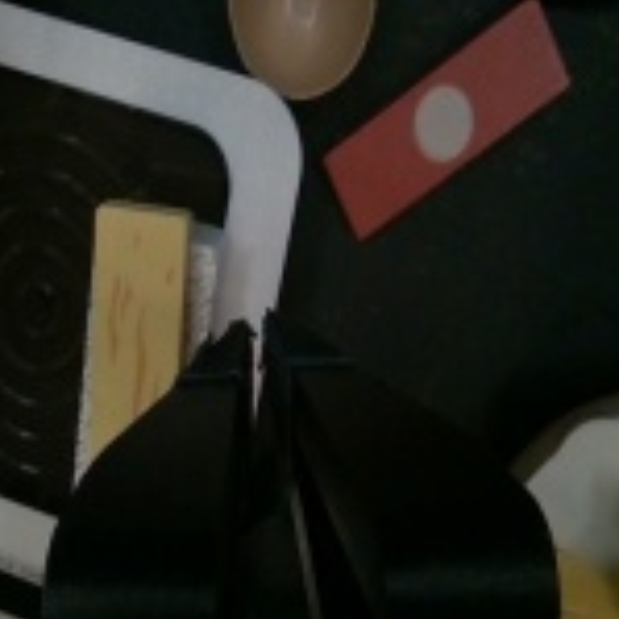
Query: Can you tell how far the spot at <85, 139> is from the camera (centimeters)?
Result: 25.0 cm
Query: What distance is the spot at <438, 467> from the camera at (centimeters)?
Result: 8.7 cm
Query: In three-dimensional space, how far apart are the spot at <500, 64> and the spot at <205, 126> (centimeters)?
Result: 10.6 cm
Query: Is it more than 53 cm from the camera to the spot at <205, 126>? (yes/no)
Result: no
